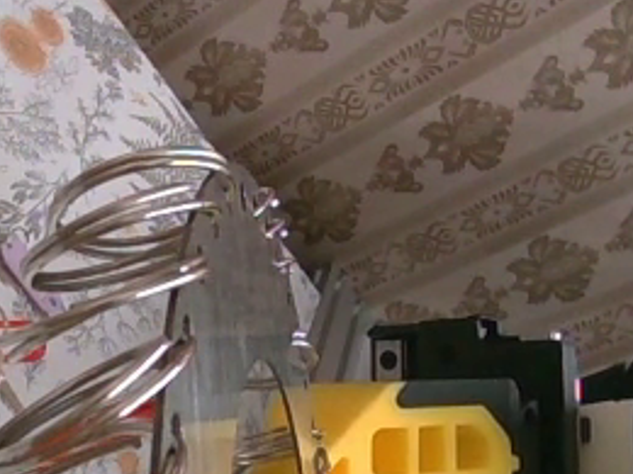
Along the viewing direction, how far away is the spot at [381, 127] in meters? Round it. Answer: Approximately 0.79 metres
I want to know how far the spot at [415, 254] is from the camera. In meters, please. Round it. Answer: Approximately 0.84 metres
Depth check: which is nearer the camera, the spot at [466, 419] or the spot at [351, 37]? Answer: The spot at [466, 419]
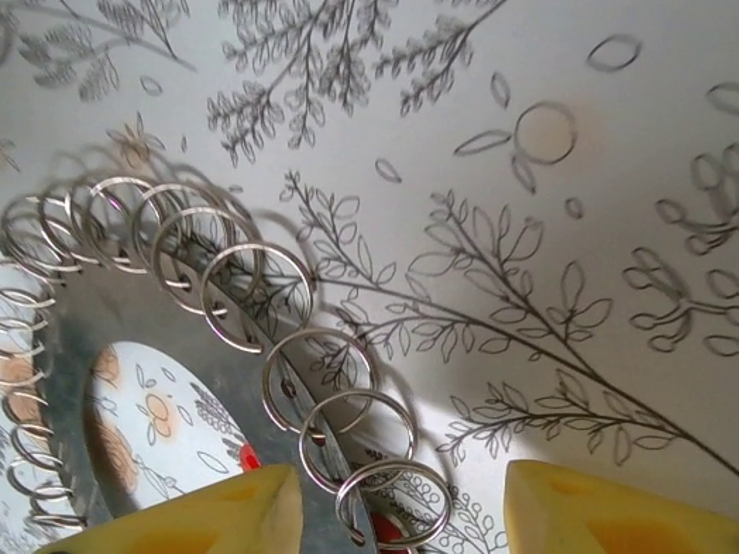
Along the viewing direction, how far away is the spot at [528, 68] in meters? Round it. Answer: Approximately 0.08 metres
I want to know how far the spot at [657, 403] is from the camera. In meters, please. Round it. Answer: Approximately 0.08 metres
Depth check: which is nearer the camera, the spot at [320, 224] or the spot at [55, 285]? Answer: The spot at [320, 224]
